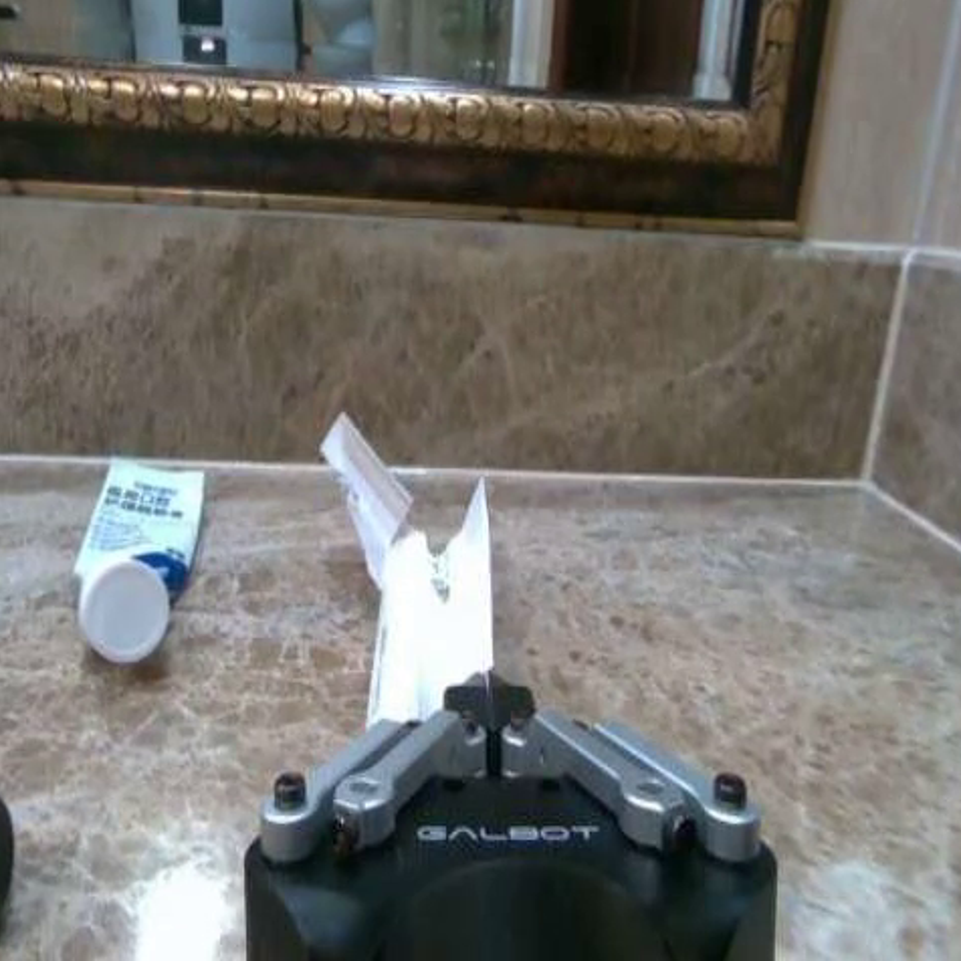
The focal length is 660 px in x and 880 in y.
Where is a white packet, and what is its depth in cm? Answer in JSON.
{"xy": [134, 562], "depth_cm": 23.9}
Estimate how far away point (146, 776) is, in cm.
21.0
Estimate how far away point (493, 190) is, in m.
0.403
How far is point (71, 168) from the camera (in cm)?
38.8
